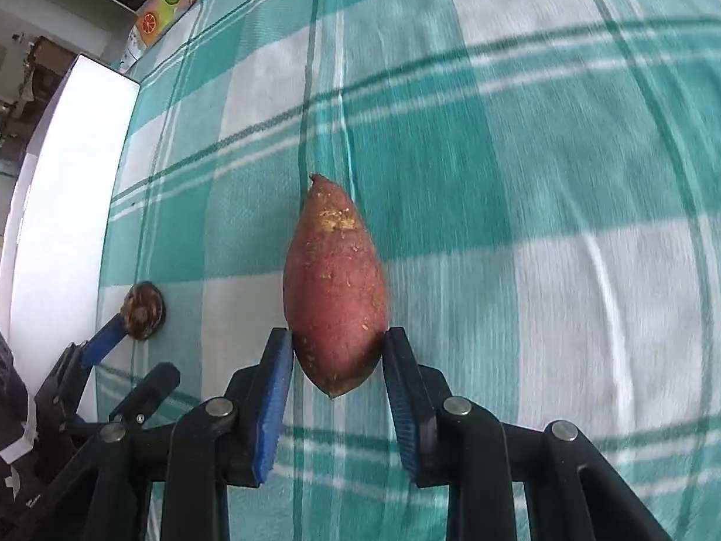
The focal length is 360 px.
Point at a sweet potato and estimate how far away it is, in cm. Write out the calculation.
Pixel: (335, 289)
Edge pixels: (283, 296), (383, 270)
Size in the image = √((383 − 283)² + (296 − 270)²) = 103 px
Actual size ≈ 3.5 cm
Depth = focal length × actual size / size in the image = 360 × 3.5 / 103 = 12.2 cm
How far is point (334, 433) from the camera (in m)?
0.146
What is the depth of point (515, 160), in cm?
13.1
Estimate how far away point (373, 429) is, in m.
0.137
